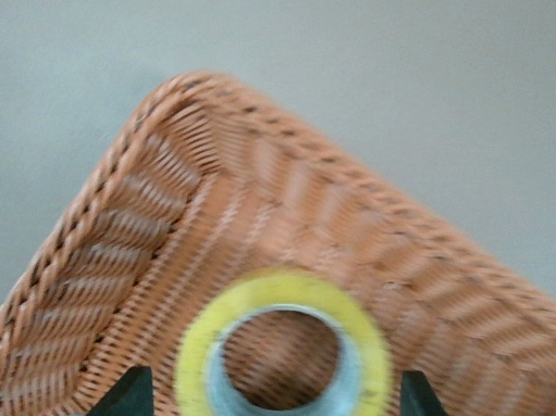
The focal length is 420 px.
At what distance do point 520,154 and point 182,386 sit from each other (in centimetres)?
25.9

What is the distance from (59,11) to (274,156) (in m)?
0.175

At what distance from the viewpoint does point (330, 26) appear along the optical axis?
11.19 inches

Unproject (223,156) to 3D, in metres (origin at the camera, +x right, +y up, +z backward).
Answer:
(-0.032, 0.030, -0.257)

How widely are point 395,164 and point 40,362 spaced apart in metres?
0.246

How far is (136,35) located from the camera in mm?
283

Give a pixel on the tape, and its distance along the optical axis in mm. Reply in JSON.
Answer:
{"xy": [190, 375], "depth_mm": 215}

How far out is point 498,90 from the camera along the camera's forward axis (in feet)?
0.927

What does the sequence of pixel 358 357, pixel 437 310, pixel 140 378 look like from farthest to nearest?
pixel 437 310, pixel 358 357, pixel 140 378

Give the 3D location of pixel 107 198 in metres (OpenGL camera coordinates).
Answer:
(-0.086, 0.005, -0.218)

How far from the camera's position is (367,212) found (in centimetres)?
22.7

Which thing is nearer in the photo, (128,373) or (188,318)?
(128,373)

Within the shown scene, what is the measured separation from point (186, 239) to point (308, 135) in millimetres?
107

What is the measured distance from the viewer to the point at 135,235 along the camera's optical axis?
0.251m

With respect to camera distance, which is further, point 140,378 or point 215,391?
point 215,391

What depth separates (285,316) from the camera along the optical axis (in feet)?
0.880

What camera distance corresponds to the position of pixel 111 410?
127 mm

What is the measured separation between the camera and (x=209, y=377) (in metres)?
0.222
